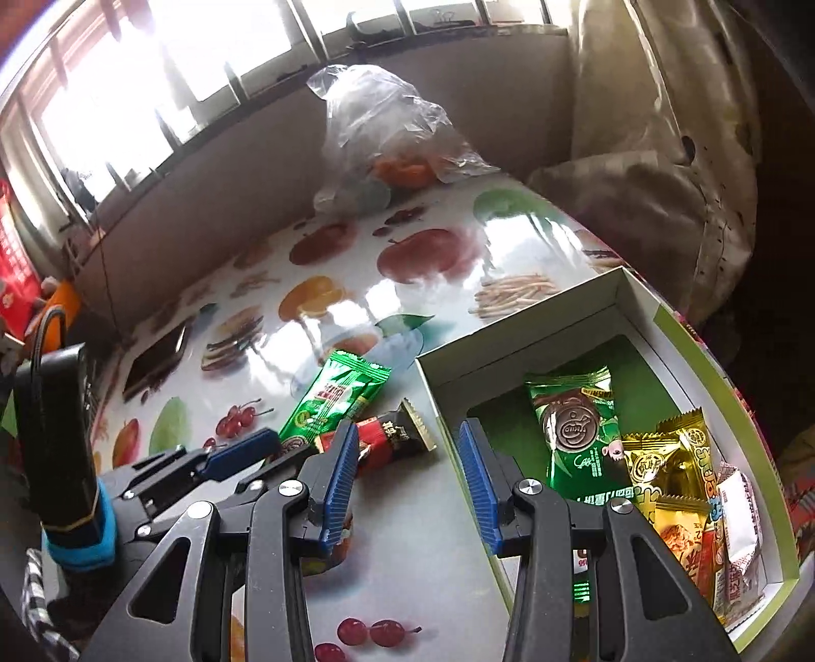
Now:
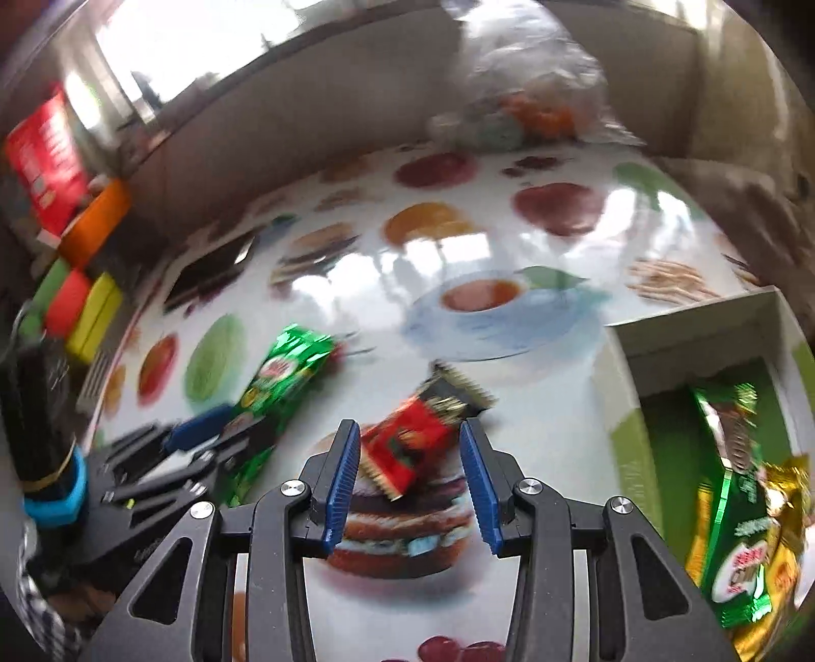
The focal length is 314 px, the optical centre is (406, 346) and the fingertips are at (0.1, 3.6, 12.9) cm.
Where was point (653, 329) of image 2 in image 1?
[470, 347]
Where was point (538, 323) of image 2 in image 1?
[391, 363]
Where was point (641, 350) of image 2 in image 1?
[470, 367]
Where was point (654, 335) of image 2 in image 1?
[476, 351]
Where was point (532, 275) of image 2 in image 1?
[385, 325]
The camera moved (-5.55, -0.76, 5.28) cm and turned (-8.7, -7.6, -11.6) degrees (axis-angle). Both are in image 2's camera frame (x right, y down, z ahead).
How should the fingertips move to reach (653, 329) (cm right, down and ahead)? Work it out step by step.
In image 1: (470, 347)
Lens distortion: too large to triangulate
Depth ≈ 11.2 cm
Right of the camera ≈ 11.4 cm
Down from the camera ≈ -0.8 cm
Offset = (right, down, depth) − fingertips = (11.4, -0.8, 11.2) − (0.1, 3.6, 12.9) = (11.3, -4.4, -1.7) cm
Would closing now pinch that exact spot? no
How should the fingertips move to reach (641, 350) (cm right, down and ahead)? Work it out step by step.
In image 1: (470, 367)
Lens distortion: too large to triangulate
Depth ≈ 12.5 cm
Right of the camera ≈ 11.8 cm
Down from the camera ≈ 0.2 cm
Offset = (right, down, depth) − fingertips = (11.8, 0.2, 12.5) − (0.1, 3.6, 12.9) = (11.7, -3.4, -0.4) cm
Would closing now pinch that exact spot? no
